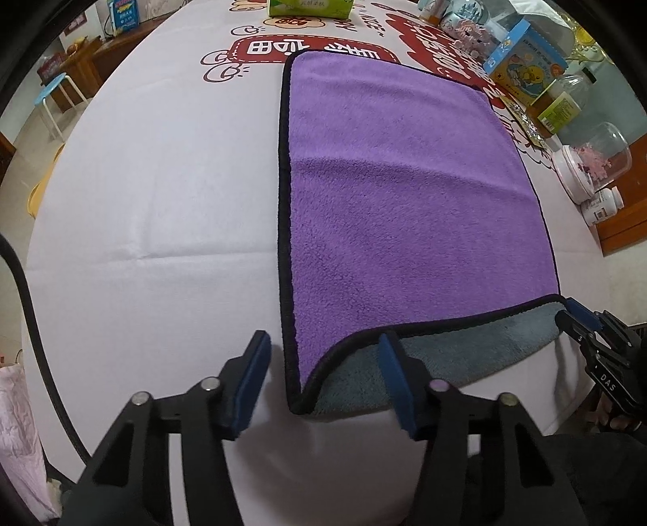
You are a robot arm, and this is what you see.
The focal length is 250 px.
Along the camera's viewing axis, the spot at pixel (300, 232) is fifteen centimetres out.
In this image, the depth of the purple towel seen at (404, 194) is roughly seventeen centimetres.
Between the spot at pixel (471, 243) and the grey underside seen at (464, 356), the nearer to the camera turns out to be the grey underside seen at (464, 356).
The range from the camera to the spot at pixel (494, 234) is eighteen centimetres.
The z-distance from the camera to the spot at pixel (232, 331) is thirteen centimetres.
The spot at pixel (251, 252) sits fourteen centimetres from the camera.
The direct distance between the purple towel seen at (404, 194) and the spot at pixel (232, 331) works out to fifteen centimetres.
